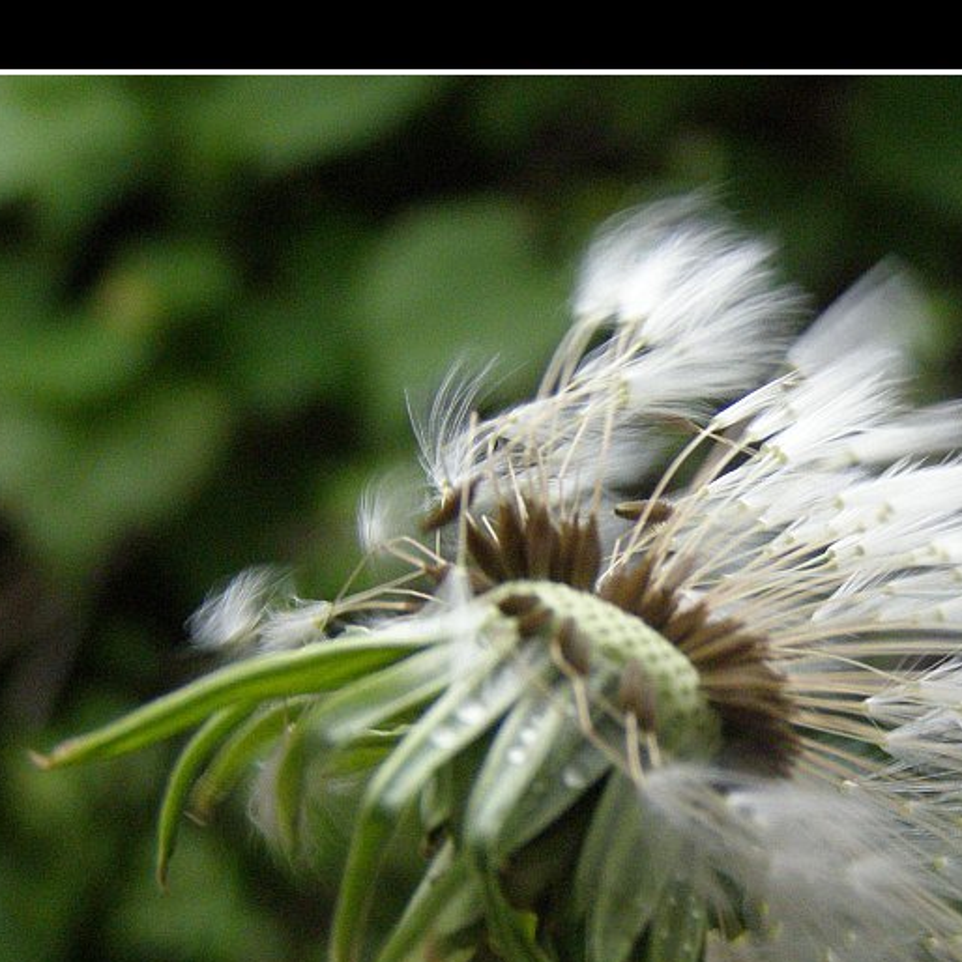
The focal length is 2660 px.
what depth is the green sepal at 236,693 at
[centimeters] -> About 9.7 cm from the camera.
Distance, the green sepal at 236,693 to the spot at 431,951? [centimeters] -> I'd say 1.2 cm.
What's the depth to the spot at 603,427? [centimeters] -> Roughly 11.6 cm from the viewpoint.
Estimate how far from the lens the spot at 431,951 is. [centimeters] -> It's 9.4 cm away.
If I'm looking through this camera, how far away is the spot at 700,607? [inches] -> About 4.2 in from the camera.
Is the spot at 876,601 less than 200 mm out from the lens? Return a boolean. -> True
